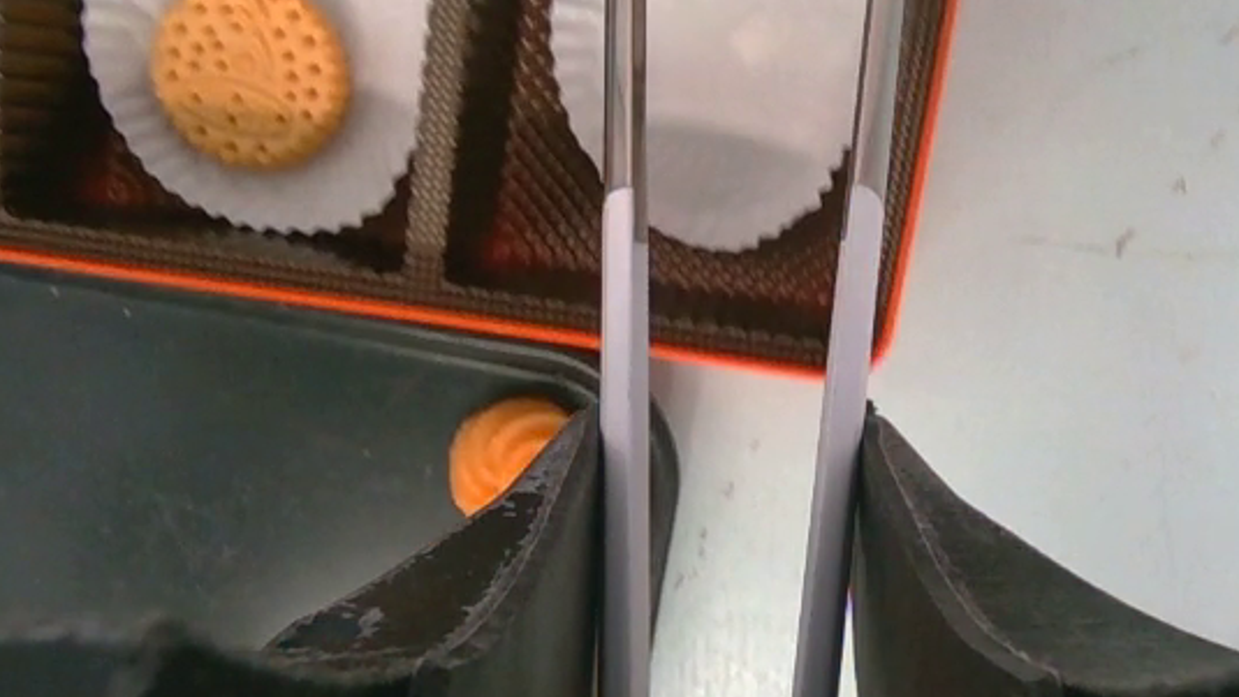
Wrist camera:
Q1. The tray at 68,445 needs to end up where the orange cookie at 246,63 is; how far left/right, up/down and forward/back should it go by the camera's axes? Answer in meters. Count right and down and forward as positive.
A1. (0.070, -0.100, -0.037)

Q2. Is the orange cookie wider than a width of 0.067m? Yes or no?
A2. no

